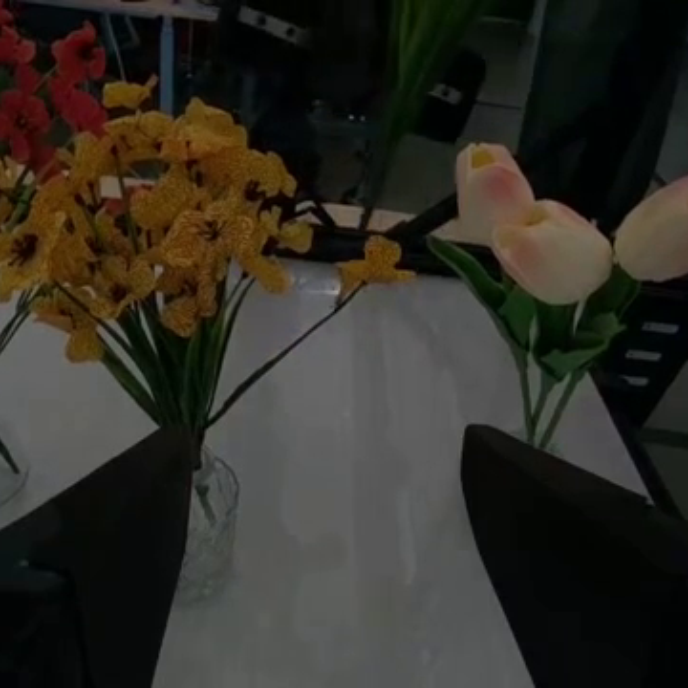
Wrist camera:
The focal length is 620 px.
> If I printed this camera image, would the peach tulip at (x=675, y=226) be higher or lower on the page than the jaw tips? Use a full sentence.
In the camera image, the peach tulip at (x=675, y=226) appears higher than the jaw tips.
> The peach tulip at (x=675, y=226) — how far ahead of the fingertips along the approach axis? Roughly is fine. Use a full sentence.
Looking down the gripper's axis, the fingertips are behind the peach tulip at (x=675, y=226) by 13 centimeters.
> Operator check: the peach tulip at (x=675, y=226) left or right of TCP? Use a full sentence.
With the gripper as reference, the peach tulip at (x=675, y=226) sits to the right.
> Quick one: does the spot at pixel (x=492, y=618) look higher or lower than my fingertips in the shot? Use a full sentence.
The spot at pixel (x=492, y=618) is lower in the shot.
